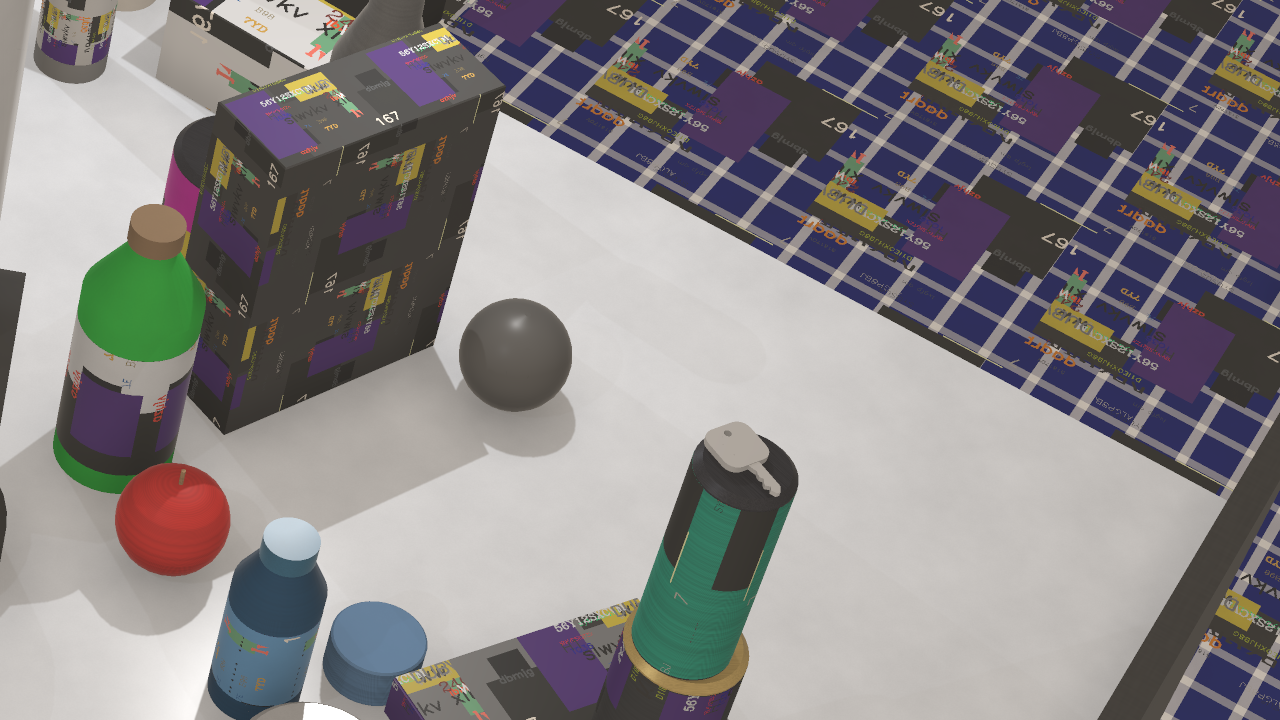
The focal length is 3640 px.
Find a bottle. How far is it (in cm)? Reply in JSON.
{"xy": [269, 622], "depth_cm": 188.3}
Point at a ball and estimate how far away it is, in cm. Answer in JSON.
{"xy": [515, 355], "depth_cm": 210.7}
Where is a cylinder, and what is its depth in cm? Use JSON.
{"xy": [372, 650], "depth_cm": 195.8}
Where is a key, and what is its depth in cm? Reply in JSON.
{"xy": [741, 452], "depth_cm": 175.4}
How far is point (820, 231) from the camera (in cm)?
360.9
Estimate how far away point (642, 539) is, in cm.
210.5
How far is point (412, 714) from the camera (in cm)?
193.9
